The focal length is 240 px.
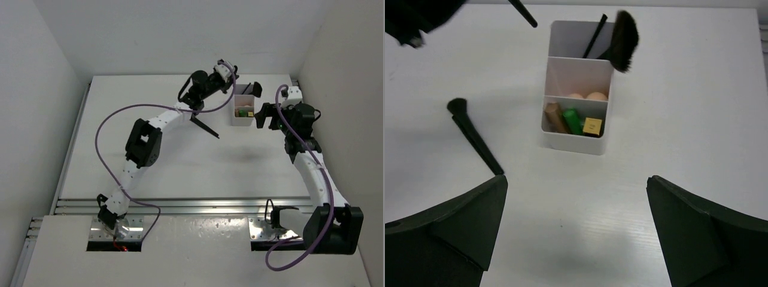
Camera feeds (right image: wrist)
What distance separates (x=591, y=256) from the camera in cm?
33.4

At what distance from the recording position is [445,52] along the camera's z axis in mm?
515

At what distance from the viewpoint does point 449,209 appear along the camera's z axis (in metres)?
0.090

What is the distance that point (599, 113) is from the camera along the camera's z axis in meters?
0.345

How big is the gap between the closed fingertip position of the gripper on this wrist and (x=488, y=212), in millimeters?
54

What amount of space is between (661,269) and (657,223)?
235 millimetres

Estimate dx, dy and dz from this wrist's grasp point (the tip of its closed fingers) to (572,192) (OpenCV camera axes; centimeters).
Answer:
(-1.0, 5.1, 22.3)

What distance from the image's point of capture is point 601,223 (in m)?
0.350

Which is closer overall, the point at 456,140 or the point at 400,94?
the point at 456,140

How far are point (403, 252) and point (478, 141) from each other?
377 mm

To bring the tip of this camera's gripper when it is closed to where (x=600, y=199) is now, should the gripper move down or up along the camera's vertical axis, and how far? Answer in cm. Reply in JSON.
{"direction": "down", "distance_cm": 6.0}

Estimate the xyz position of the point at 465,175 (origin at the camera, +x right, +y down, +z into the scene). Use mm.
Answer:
(-198, 50, 402)

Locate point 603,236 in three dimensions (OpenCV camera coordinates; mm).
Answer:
(33, 132, 343)

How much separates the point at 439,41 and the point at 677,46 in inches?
20.30

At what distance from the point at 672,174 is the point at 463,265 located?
1.088 feet

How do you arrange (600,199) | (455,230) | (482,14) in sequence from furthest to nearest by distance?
(482,14) → (600,199) → (455,230)

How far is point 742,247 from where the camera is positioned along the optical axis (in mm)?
63

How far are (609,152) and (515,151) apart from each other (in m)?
0.163

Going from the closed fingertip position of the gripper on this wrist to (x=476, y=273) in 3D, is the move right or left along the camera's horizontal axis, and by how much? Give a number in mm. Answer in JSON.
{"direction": "left", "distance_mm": 45}

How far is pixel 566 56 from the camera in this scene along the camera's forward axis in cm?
37.6

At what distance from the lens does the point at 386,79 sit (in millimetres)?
505

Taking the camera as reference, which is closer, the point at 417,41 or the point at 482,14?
the point at 417,41

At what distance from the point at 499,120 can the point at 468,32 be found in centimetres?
25.6

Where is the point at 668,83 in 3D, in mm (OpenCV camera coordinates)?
(160, -115, 426)

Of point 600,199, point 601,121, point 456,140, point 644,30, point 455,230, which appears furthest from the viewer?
point 644,30

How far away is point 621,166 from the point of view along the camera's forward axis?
0.379 meters
